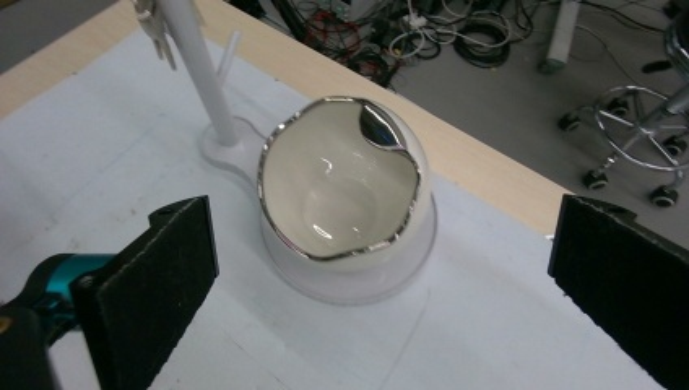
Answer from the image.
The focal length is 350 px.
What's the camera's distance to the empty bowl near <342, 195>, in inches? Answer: I'd say 13 in.
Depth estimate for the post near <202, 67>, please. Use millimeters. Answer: Around 267 mm.
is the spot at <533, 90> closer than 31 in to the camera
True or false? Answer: false
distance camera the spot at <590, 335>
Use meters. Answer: That's 0.30 m.
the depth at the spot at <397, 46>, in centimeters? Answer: Around 138 cm.
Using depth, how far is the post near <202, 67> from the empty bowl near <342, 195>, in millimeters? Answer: About 159 mm apart.
